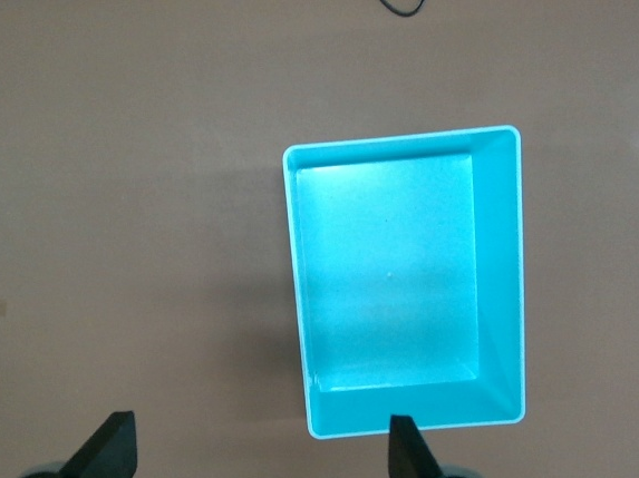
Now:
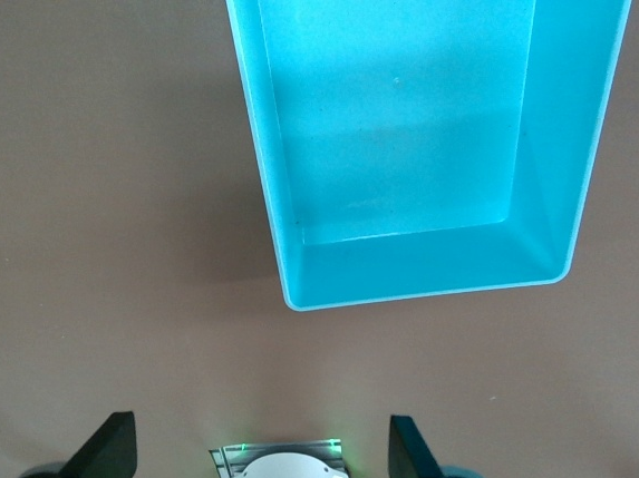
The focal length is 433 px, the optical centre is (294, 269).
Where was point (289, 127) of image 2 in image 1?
[315, 302]
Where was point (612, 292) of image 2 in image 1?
[576, 447]
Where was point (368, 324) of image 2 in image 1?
[372, 469]
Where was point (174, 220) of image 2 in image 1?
[222, 366]
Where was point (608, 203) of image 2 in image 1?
[553, 369]
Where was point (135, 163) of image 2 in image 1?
[201, 321]
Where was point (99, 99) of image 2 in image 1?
[186, 276]
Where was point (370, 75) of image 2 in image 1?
[372, 271]
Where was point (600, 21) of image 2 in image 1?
[509, 249]
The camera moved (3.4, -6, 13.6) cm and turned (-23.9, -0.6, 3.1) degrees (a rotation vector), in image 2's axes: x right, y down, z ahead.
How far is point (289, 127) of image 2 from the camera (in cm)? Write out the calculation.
Match in image 1: (315, 302)
Lens distortion: small
With the camera's turn undone = (315, 302) rotated by (23.9, 0.6, -3.1) degrees = (318, 114)
Parallax in x = 318 - 289 = 29 px
Pixels from centre = 318 - 294 = 24 px
Depth = (focal length * move right - pixels from centre * move ahead) / parallax = (433 * 3.4 - 24 * 13.6) / 29 = (1472.2 - 326.4) / 29 = 1145.8 / 29 = 39.5 cm
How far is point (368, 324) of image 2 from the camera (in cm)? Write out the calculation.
Match in image 1: (372, 469)
Lens distortion: small
With the camera's turn undone = (372, 469) rotated by (23.9, 0.6, -3.1) degrees = (375, 272)
Parallax in y = 272 - 324 = -52 px
Pixels from centre = 272 - 269 = 3 px
Depth = (focal length * move down - pixels from centre * move ahead) / parallax = (433 * (-6) - 3 * 13.6) / (-52) = (-2598 - 40.8) / (-52) = -2638.8 / (-52) = 50.7 cm
